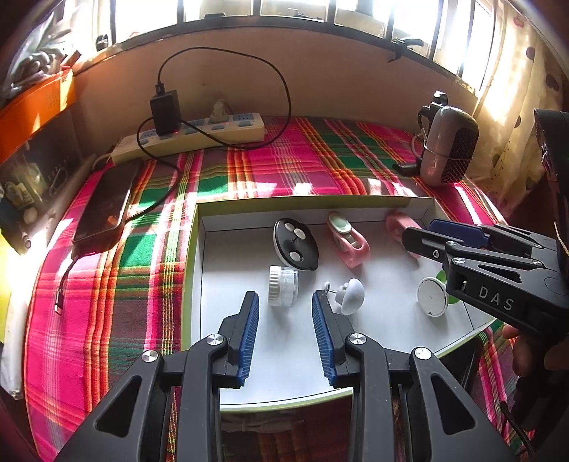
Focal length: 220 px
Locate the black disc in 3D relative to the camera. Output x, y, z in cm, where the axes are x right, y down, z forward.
(0.8, 0.2, 16.5)

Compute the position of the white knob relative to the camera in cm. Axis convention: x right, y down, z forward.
(4.4, 3.7, 13.7)

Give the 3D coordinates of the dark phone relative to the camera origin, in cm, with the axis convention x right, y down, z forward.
(-21.1, -4.6, 19.5)

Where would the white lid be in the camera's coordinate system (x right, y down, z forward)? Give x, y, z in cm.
(-0.1, 2.8, 13.5)

